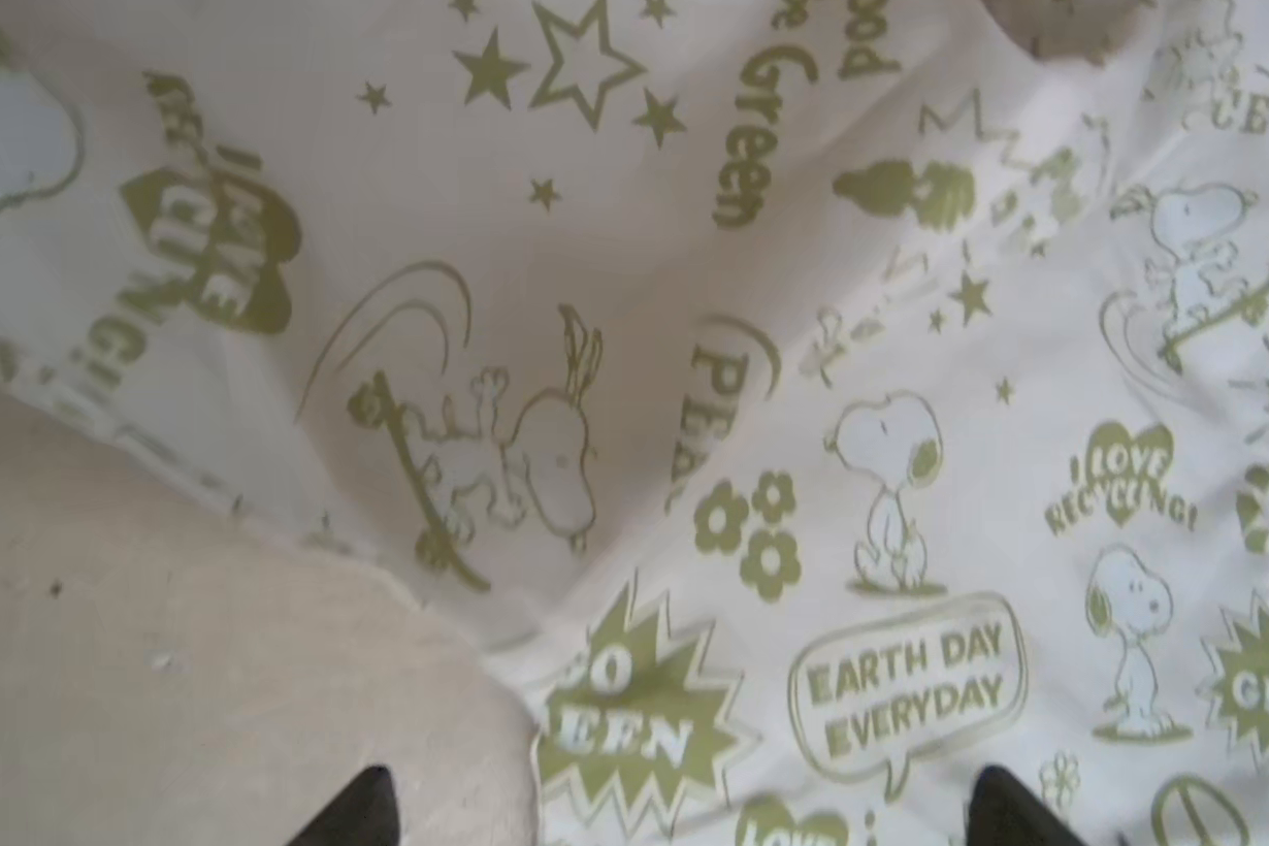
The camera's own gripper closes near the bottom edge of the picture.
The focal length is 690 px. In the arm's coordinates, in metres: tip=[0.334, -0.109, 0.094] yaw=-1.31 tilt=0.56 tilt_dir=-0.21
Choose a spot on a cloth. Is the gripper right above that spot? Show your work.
Cloth: at (1042, 377)
Where the gripper would land: (602, 656)
Error right in the picture ~ 0.131 m
Error up in the picture ~ 0.064 m
Picture right, in the arm's axes = (cos(yaw), sin(yaw)) = (cos(-1.31), sin(-1.31)) = (0.258, -0.966)
Picture up, in the arm's axes = (-sin(yaw), cos(yaw)) = (0.966, 0.258)
Move = error right * picture right + error up * picture up = 0.131 * (0.258, -0.966) + 0.064 * (0.966, 0.258) = (0.096, -0.110) m
Target = tip + move = (0.334, -0.109) + (0.096, -0.110) = (0.430, -0.219) m
Length of the move = sqrt(0.096**2 + (-0.110)**2) = 0.146 m
Lined up (within 0.02 m)? 0.146 >= 0.02, so no
